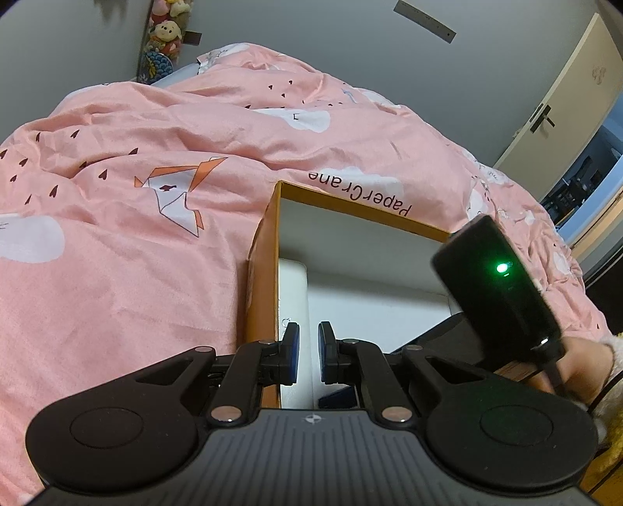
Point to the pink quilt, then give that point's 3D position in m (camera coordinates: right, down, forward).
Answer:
(136,218), at (-0.162, -0.040, 0.232)

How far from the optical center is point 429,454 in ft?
0.154

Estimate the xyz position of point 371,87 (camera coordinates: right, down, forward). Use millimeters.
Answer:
(352, -1069, 1537)

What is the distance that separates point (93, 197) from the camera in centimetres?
22.7

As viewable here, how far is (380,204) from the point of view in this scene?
1.429 ft

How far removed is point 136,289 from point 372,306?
256 mm

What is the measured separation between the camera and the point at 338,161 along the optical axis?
0.435 metres

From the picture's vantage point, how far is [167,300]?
0.211m

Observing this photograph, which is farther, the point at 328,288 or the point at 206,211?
the point at 328,288

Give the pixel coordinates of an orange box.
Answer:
(263, 249)

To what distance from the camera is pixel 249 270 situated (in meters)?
0.268

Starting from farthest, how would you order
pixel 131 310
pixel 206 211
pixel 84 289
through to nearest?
pixel 206 211
pixel 131 310
pixel 84 289

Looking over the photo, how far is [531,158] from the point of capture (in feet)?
5.310

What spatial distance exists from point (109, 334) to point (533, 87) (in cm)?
237.1

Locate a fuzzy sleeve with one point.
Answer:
(609,403)

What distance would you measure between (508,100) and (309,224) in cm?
205.9

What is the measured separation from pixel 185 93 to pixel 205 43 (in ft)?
4.730

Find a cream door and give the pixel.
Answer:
[561,101]

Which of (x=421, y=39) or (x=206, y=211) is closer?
(x=206, y=211)

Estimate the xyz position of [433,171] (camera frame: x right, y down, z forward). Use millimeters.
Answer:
(208, -158, 461)

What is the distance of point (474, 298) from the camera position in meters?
0.107
